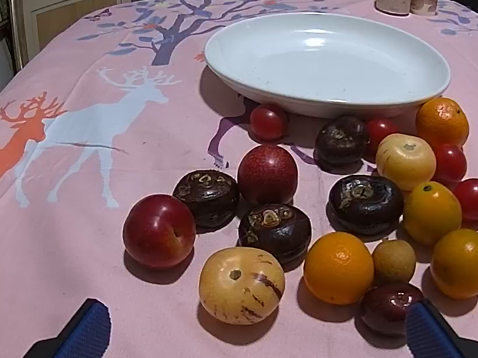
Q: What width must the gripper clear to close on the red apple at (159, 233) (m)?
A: 0.040
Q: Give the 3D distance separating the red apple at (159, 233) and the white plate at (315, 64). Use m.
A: 0.279
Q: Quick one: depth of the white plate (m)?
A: 0.372
